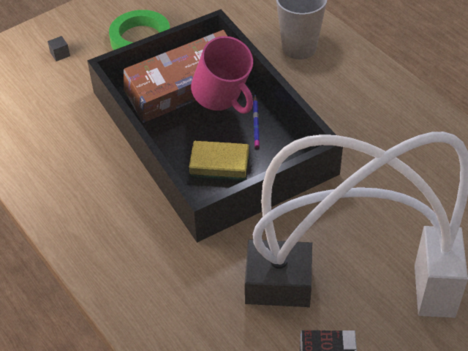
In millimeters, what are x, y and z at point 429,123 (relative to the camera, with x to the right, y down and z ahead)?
(328, -88, 1443)

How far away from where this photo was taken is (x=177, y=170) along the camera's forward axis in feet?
4.541

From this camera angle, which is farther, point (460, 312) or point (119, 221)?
point (119, 221)

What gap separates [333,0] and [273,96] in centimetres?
170.7

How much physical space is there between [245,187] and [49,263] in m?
0.312

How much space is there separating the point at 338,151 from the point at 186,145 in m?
0.258

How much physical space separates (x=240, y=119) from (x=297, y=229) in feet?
1.236

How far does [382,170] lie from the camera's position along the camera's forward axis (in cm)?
137.9

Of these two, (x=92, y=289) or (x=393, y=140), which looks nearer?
(x=92, y=289)

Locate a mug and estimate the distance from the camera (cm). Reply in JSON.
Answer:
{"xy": [225, 66], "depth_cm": 142.7}

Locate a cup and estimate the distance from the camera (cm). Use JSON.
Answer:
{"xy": [300, 26], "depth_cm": 148.5}

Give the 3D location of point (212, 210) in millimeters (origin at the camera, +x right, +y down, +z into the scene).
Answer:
(-32, 52, 1259)

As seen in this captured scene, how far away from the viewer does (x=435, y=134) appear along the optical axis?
40.86 inches

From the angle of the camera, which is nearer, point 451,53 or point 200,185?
point 200,185

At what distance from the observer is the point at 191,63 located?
1.441 metres

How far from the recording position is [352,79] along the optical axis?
1.517 m

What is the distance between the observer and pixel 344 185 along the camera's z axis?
1070 millimetres

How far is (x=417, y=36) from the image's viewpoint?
9.603 ft

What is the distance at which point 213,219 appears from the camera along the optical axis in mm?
1275
